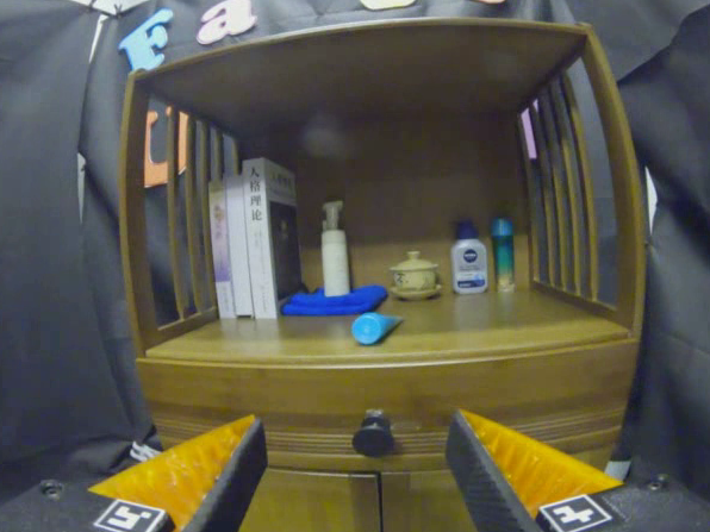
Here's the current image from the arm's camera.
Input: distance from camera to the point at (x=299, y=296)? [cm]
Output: I'd estimate 58.2cm.
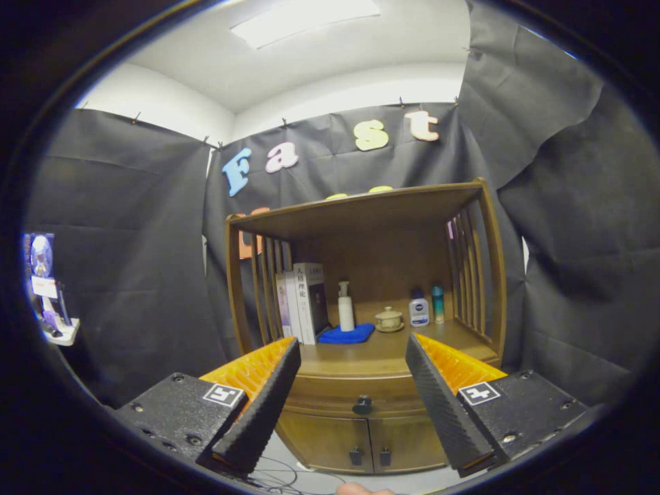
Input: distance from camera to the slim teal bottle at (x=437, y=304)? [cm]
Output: I'd estimate 62.7cm.
